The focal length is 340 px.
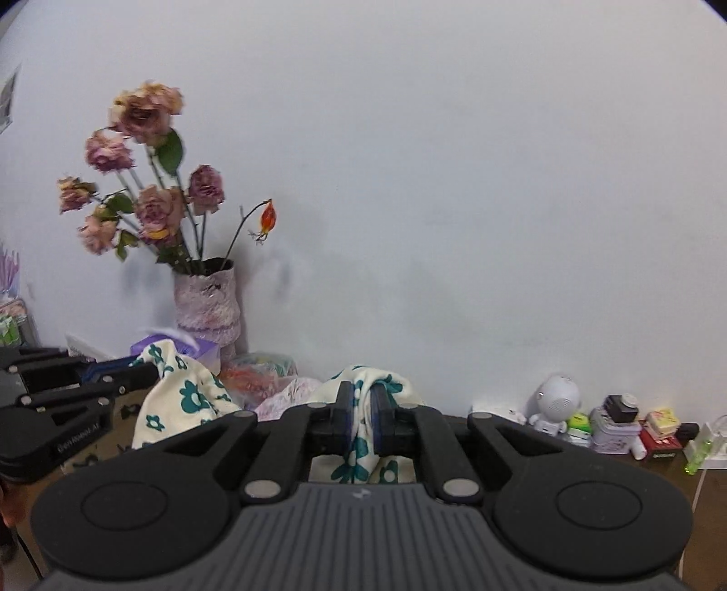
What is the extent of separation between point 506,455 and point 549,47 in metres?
0.606

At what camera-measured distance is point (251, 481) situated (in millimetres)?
58

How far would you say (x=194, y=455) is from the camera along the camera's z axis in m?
0.070

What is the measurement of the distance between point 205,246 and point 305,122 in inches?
13.06

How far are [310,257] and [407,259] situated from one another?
6.99 inches

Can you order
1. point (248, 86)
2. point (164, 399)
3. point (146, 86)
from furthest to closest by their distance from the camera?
point (248, 86) → point (146, 86) → point (164, 399)

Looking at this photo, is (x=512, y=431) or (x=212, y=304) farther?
(x=212, y=304)

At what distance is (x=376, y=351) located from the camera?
0.636 m

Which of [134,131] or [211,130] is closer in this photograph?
[134,131]

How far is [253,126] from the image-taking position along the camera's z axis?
0.552 metres

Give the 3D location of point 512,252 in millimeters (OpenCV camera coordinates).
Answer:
(241, -93, 509)

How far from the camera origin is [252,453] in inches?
3.08

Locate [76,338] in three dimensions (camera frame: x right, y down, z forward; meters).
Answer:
(-1.134, 0.115, 0.986)

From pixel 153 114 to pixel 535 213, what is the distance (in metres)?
0.547

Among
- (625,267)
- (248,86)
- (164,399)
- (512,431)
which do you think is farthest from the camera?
(248,86)

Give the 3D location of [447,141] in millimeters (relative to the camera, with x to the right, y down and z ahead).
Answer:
(131, -263, 478)

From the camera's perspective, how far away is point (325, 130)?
0.523 metres

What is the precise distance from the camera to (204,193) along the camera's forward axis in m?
0.435

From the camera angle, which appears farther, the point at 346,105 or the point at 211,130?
the point at 211,130

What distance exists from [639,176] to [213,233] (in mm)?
810

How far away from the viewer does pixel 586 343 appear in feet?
1.694

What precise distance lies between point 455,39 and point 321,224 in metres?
0.403

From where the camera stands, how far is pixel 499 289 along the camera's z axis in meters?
0.535
